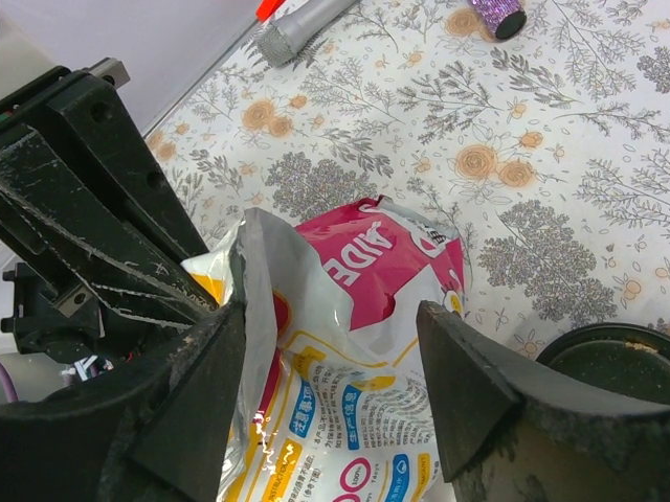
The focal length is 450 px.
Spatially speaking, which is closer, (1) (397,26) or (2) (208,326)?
(2) (208,326)

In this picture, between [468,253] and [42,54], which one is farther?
[468,253]

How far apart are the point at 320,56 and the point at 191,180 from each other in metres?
0.23

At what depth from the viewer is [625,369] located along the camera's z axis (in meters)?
0.33

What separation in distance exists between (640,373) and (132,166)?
0.36 metres

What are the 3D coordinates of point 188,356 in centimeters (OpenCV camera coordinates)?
(-3.2, 2.3, 9.8)

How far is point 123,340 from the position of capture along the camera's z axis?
479 millimetres

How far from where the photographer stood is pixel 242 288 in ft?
0.50

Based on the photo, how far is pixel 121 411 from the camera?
6.6 cm

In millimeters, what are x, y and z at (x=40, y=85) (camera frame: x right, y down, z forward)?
(-108, -61, 165)

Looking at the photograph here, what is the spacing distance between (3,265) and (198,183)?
33.7 cm

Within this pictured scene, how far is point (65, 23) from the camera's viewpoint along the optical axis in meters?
0.56

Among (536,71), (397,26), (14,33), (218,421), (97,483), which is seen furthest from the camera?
(397,26)

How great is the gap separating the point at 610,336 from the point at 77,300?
352 millimetres

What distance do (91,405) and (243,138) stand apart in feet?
1.76

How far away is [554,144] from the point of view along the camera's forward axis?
431 mm

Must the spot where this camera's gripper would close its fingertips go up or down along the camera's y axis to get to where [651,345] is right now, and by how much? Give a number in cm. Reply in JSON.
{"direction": "down", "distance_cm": 4.9}

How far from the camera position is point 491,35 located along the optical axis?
0.50m

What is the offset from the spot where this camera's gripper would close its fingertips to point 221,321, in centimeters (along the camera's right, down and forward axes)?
(-3.0, 0.0, -2.4)

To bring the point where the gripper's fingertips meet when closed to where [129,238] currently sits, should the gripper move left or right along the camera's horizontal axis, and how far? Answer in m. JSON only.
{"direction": "left", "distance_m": 0.080}

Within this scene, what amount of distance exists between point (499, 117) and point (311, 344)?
14.30 inches

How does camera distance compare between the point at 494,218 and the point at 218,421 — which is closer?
the point at 218,421

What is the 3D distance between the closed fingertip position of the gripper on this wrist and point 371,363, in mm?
77

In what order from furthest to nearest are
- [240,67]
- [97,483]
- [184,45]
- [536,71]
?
[184,45] → [240,67] → [536,71] → [97,483]

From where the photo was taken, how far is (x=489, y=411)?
0.275 ft

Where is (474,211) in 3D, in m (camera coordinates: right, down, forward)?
(0.134, -0.038, 0.436)

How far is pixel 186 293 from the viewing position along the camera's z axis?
0.18 meters
